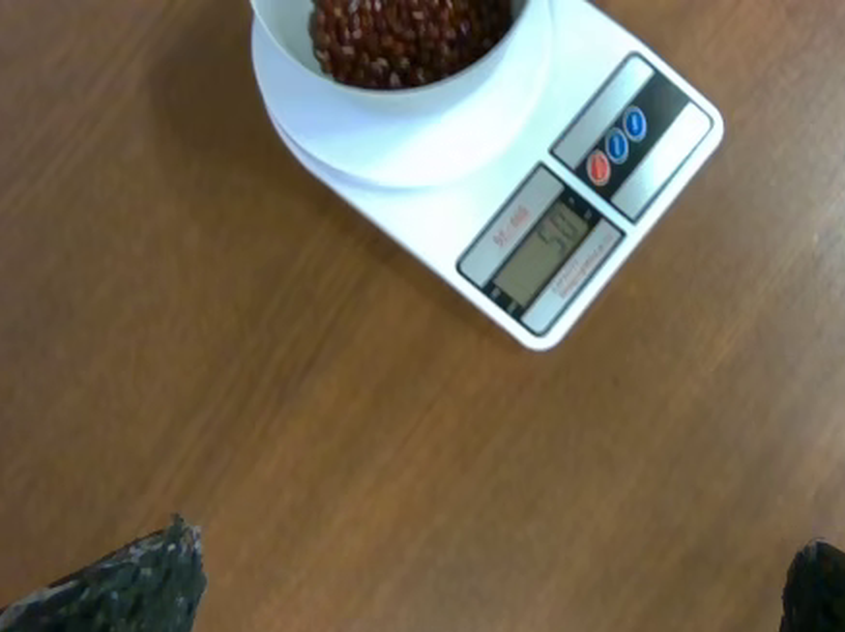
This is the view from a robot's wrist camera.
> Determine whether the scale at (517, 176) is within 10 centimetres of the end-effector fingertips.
No
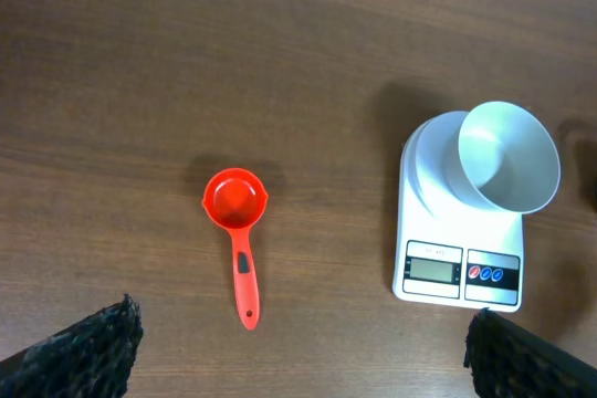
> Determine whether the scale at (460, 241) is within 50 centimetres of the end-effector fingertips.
Yes
